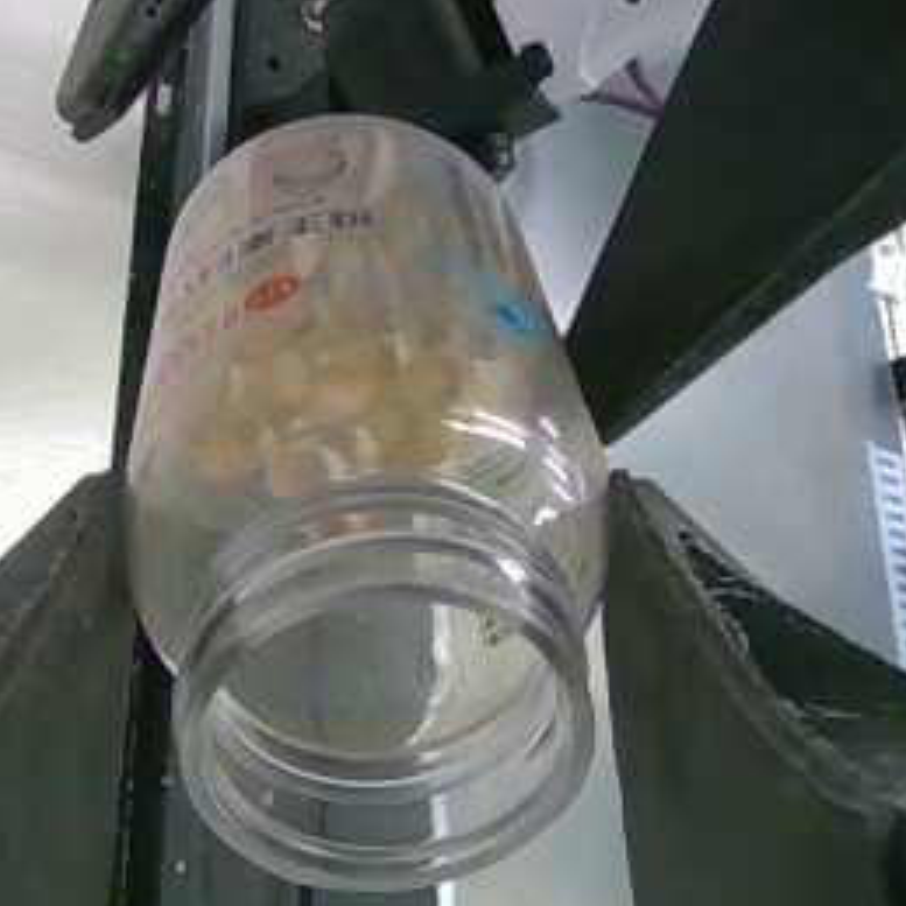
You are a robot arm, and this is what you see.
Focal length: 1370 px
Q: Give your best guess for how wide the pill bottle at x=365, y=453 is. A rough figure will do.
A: Close to 5 cm.
